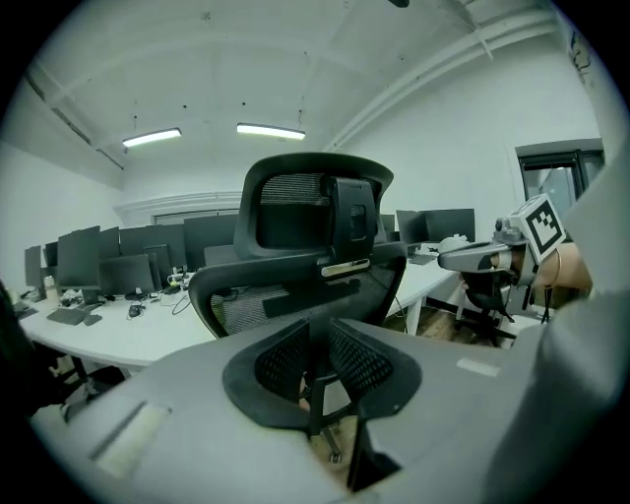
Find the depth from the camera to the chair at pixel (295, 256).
The depth is 9.0 in.
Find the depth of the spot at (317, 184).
The depth is 8.9 in.
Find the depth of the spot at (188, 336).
The depth is 13.5 in.
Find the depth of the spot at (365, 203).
The depth is 7.9 in.
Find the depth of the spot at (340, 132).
The depth is 85.2 in.
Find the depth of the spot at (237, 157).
The depth is 105.6 in.
